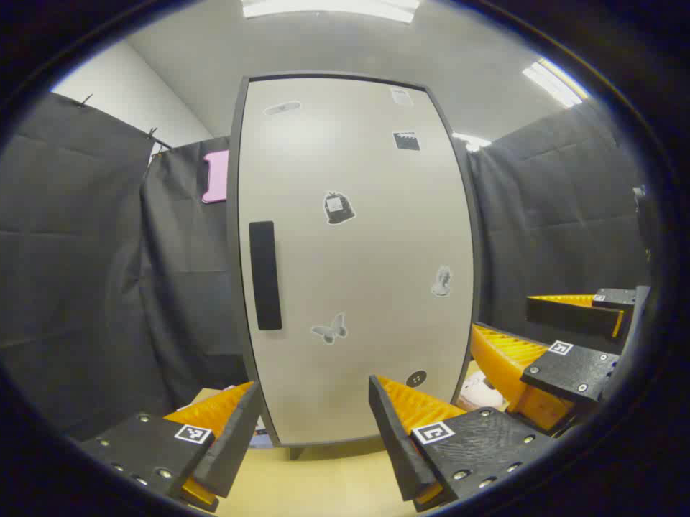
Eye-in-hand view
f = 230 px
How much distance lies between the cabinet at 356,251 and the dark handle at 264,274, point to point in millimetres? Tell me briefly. Around 127 millimeters, point to point.
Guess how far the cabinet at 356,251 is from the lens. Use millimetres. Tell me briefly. Roughly 316 millimeters.
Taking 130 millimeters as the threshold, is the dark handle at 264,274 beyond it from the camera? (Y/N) Y
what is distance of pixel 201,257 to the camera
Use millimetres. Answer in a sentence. It's roughly 958 millimeters from the lens.
